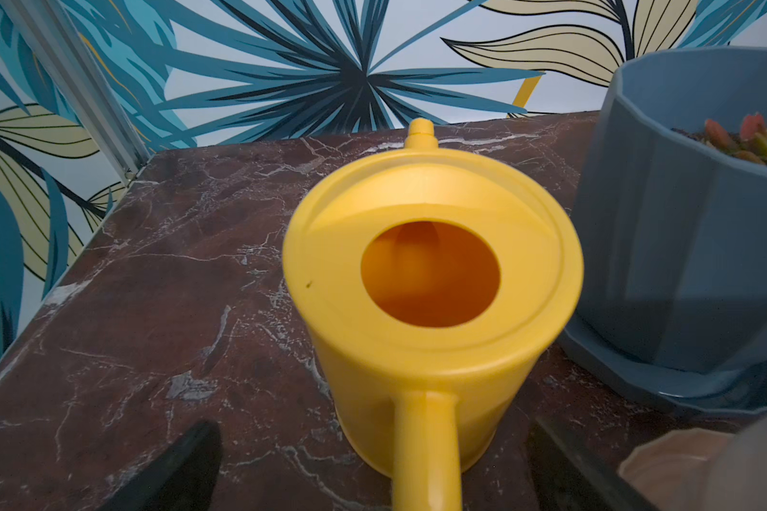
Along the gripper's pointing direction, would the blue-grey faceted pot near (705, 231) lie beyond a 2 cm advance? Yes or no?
Yes.
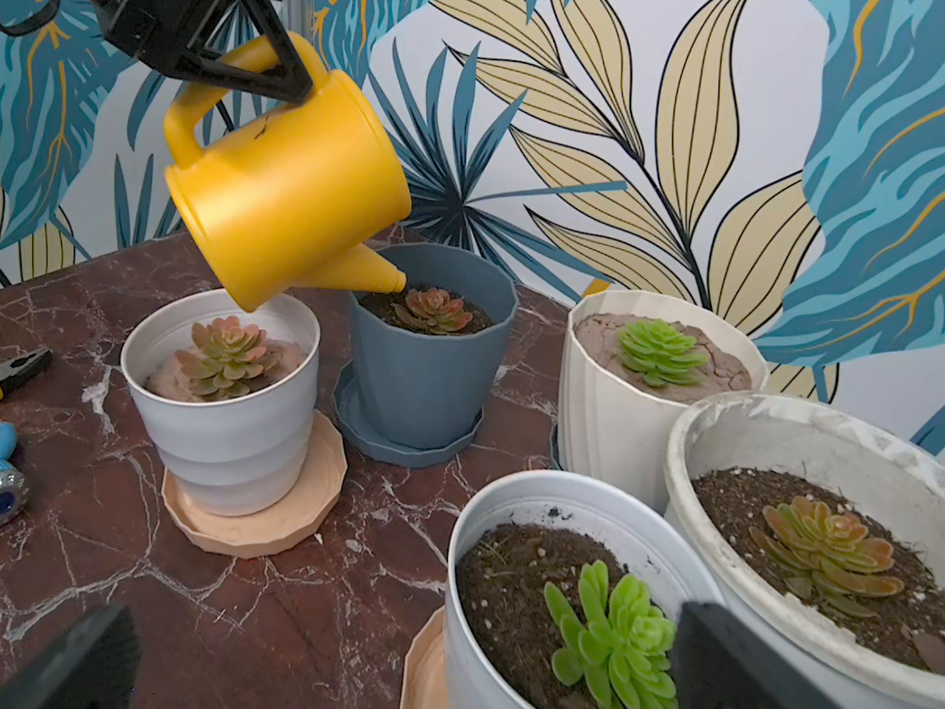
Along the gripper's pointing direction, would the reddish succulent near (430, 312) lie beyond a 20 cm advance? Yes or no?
Yes.
